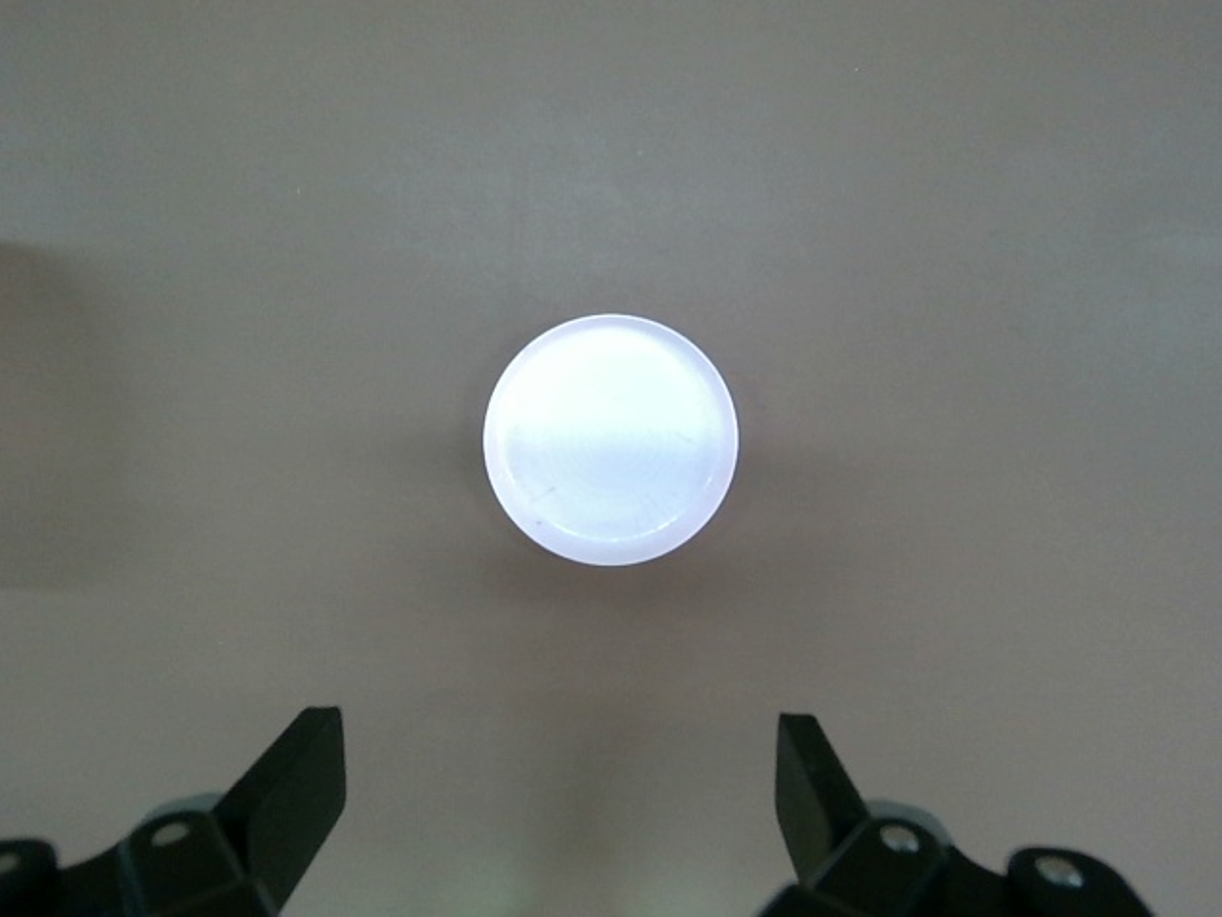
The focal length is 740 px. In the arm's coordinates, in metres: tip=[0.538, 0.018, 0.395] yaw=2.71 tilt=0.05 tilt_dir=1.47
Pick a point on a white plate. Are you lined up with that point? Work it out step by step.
White plate: at (608, 425)
Going straight down, the gripper lands at: (587, 455)
Gap right in the image ≈ 0.016 m
Gap up in the image ≈ 0.023 m
Image right, in the arm's axes = (cos(yaw), sin(yaw)) = (cos(2.71), sin(2.71)) = (-0.908, 0.418)
Image up, in the arm's axes = (-sin(yaw), cos(yaw)) = (-0.418, -0.908)
Move = gap right · image right + gap up · image up = 0.016 · (-0.908, 0.418) + 0.023 · (-0.418, -0.908) = (-0.024, -0.014) m
Goal = tip + move = (0.538, 0.018) + (-0.024, -0.014) = (0.514, 0.004) m
Length of the move = √((-0.024)² + (-0.014)²) = 0.028 m
Lined up (within 0.02 m)? 0.028 ≥ 0.02, so no
